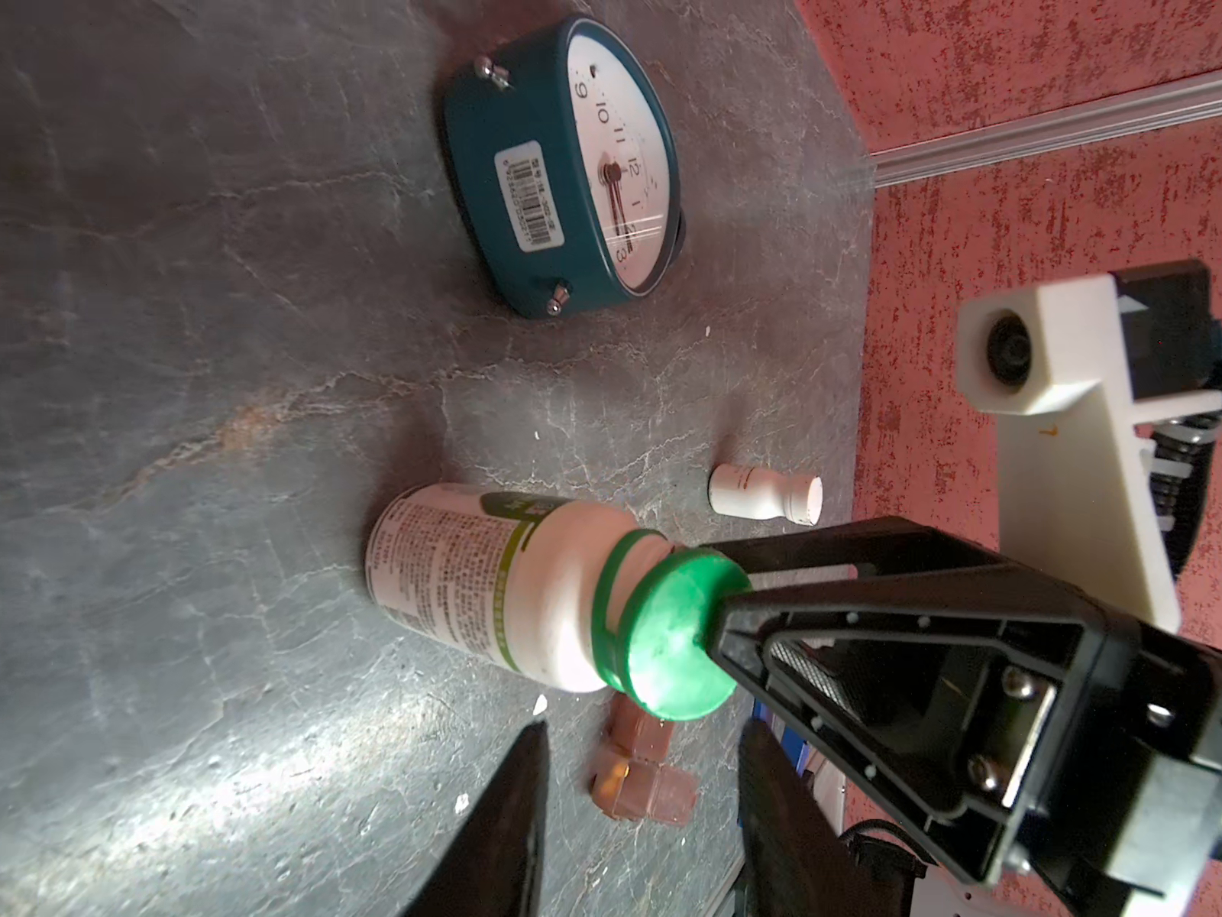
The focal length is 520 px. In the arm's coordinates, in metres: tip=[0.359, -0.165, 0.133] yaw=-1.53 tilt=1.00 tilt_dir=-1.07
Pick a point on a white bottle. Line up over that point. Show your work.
White bottle: pixel (535, 581)
Where the gripper would land: (322, 608)
Gap right in the image: about 0.018 m
Gap up in the image: about 0.017 m
Image right, in the arm's axes = (cos(yaw), sin(yaw)) = (cos(-1.53), sin(-1.53)) = (0.041, -0.999)
Image up, in the arm's axes = (-sin(yaw), cos(yaw)) = (0.999, 0.041)
Move = gap right * image right + gap up * image up = 0.018 * (0.041, -0.999) + 0.017 * (0.999, 0.041) = (0.018, -0.017) m
Goal = tip + move = (0.359, -0.165) + (0.018, -0.017) = (0.377, -0.182) m
Length of the move = sqrt(0.018^2 + (-0.017)^2) = 0.025 m
Already lined up (within 0.02 m)? 0.025 >= 0.02, so no
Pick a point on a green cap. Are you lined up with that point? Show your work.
Green cap: pixel (652, 660)
Where the gripper would land: (322, 608)
Gap right in the image: about 0.027 m
Gap up in the image: about 0.002 m
Image right, in the arm's axes = (cos(yaw), sin(yaw)) = (cos(-1.53), sin(-1.53)) = (0.041, -0.999)
Image up, in the arm's axes = (-sin(yaw), cos(yaw)) = (0.999, 0.041)
Move = gap right * image right + gap up * image up = 0.027 * (0.041, -0.999) + 0.002 * (0.999, 0.041) = (0.003, -0.027) m
Goal = tip + move = (0.359, -0.165) + (0.003, -0.027) = (0.362, -0.192) m
Length of the move = sqrt(0.003^2 + (-0.027)^2) = 0.027 m
Lined up (within 0.02 m)? 0.027 >= 0.02, so no
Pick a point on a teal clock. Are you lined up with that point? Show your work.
Teal clock: pixel (560, 147)
Where the gripper would land: (322, 608)
Gap right in the image: about 0.051 m
Gap up in the image: about 0.135 m
Image right, in the arm's axes = (cos(yaw), sin(yaw)) = (cos(-1.53), sin(-1.53)) = (0.041, -0.999)
Image up, in the arm's axes = (-sin(yaw), cos(yaw)) = (0.999, 0.041)
Move = gap right * image right + gap up * image up = 0.051 * (0.041, -0.999) + 0.135 * (0.999, 0.041) = (0.137, -0.045) m
Goal = tip + move = (0.359, -0.165) + (0.137, -0.045) = (0.496, -0.210) m
Length of the move = sqrt(0.137^2 + (-0.045)^2) = 0.144 m
Lined up (within 0.02 m)? 0.144 >= 0.02, so no
